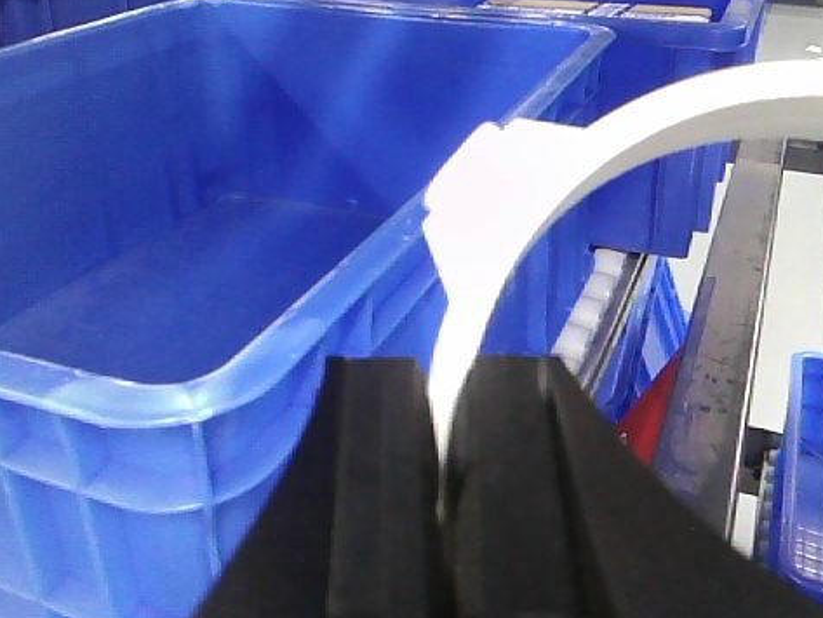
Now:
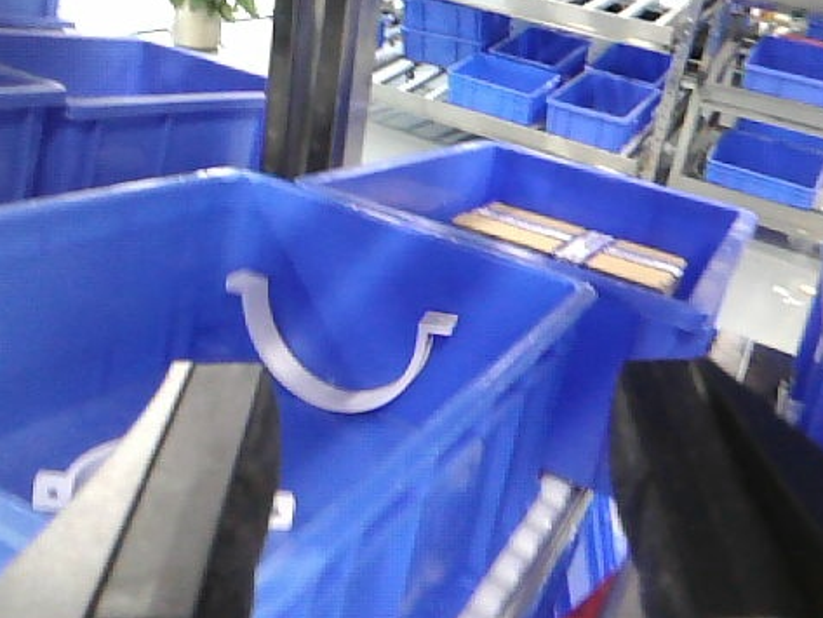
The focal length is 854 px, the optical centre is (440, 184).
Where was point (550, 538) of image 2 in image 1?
[614, 305]
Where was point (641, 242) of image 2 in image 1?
[659, 3]
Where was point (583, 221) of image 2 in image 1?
out of view
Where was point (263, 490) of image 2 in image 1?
on the gripper
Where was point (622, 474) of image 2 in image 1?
on the gripper
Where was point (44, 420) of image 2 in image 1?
[56, 293]
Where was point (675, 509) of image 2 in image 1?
on the gripper
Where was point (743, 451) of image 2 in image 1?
on the gripper
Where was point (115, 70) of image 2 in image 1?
out of view
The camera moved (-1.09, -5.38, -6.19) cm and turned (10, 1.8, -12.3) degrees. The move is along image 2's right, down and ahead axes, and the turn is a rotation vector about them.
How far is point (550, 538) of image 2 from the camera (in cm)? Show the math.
In image 1: (614, 305)
Lens distortion: small
Corrected for the turn = (614, 305) rotated by (-10, -1.8, 12.3) degrees = (546, 494)
Parallax in y = 494 − 538 = -44 px
Pixels from centre = 494 − 184 = 310 px
Depth = (focal length × move down − pixels from centre × move ahead) ÷ parallax = (854 × (-5.38) − 310 × (-6.19)) ÷ (-44) = (-4594.52 − (-1918.9)) ÷ (-44) = -2675.62 ÷ (-44) = 60.8 cm
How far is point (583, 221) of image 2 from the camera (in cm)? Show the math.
In image 1: out of view, so can't triangulate
Estimated depth ≈ 108.6 cm
